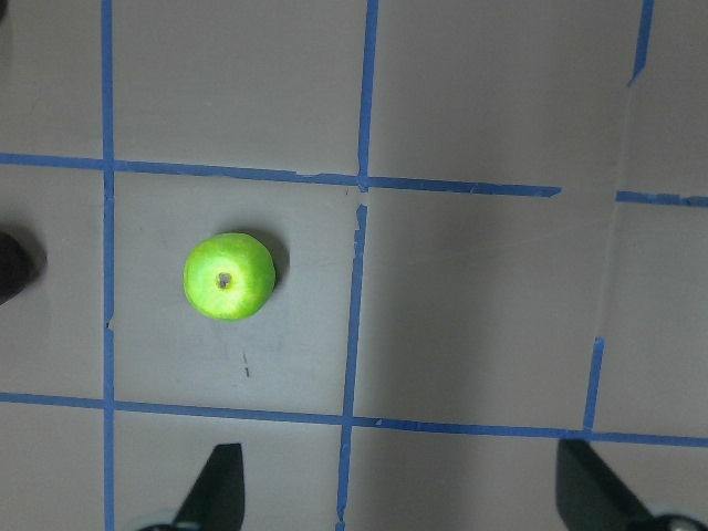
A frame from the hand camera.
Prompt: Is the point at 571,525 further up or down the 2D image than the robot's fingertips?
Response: In the 2D image, the point at 571,525 appears further down.

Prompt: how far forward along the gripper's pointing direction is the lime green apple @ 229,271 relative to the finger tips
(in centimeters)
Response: 26.7 centimeters.

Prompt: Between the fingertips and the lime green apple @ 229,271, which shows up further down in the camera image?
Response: The fingertips are further down in the camera image.

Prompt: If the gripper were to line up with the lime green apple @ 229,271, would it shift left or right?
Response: Easy: left.

